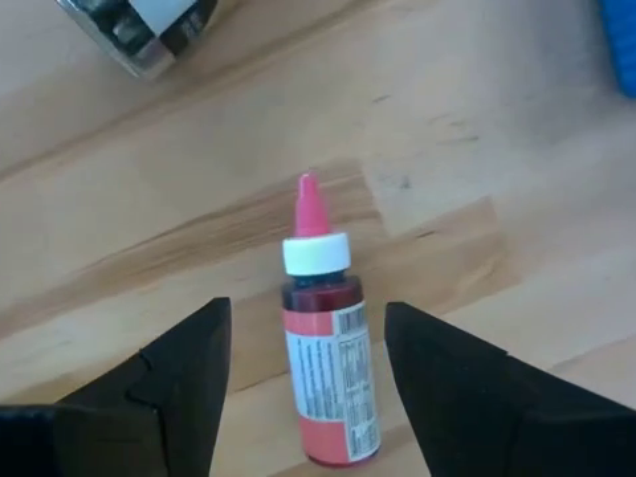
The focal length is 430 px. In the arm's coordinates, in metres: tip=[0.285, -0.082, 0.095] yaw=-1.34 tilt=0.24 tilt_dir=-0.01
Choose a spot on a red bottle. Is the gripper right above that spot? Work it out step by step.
Red bottle: at (326, 365)
Spot straight below the gripper: (286, 269)
Offset right in the picture ≈ 0.016 m
Offset up in the picture ≈ -0.037 m
Picture right, in the arm's axes = (cos(yaw), sin(yaw)) = (cos(-1.34), sin(-1.34)) = (0.229, -0.973)
Picture up, in the arm's axes = (-sin(yaw), cos(yaw)) = (0.973, 0.229)
Move = offset right × picture right + offset up × picture up = 0.016 × (0.229, -0.973) + (-0.037) × (0.973, 0.229) = (-0.032, -0.024) m
Goal = tip + move = (0.285, -0.082) + (-0.032, -0.024) = (0.253, -0.106) m
Distance to move = √((-0.032)² + (-0.024)²) = 0.040 m
Lined up (within 0.02 m)? 0.040 ≥ 0.02, so no
